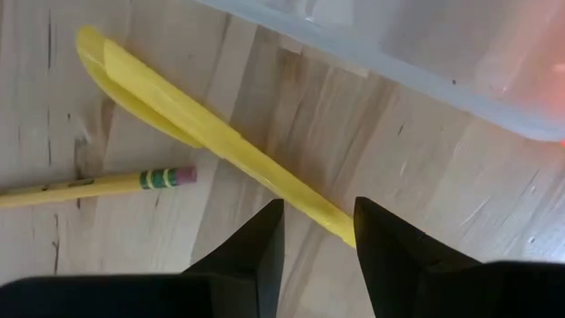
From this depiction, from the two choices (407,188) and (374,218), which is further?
(407,188)

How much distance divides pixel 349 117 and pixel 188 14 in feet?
0.23

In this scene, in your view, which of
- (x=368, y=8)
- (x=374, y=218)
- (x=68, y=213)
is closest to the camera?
(x=374, y=218)

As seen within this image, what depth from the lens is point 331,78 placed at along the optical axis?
11.0 centimetres

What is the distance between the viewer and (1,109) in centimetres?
11.7

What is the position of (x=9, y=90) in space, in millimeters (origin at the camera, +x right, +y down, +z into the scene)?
(-105, -26, 115)

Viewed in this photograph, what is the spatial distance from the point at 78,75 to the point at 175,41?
4.0cm

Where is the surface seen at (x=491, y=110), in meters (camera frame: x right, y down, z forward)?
(0.081, -0.019, 0.111)

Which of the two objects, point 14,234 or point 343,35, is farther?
point 14,234

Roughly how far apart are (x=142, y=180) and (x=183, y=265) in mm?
43

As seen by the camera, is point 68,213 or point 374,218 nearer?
point 374,218

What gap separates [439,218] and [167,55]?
127 mm

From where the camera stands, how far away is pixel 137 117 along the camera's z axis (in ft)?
0.38

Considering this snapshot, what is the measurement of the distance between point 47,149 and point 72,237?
1.54 inches

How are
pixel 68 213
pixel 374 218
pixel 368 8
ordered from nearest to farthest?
pixel 374 218 < pixel 368 8 < pixel 68 213

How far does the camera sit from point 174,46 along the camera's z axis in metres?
0.11

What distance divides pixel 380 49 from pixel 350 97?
20 millimetres

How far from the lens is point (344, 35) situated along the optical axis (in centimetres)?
10.6

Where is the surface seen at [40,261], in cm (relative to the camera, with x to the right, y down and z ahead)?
(-10.8, 4.6, 13.3)

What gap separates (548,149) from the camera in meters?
0.11

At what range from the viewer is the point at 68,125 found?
0.386ft

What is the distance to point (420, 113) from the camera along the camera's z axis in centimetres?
11.3

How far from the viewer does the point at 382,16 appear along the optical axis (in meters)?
0.10
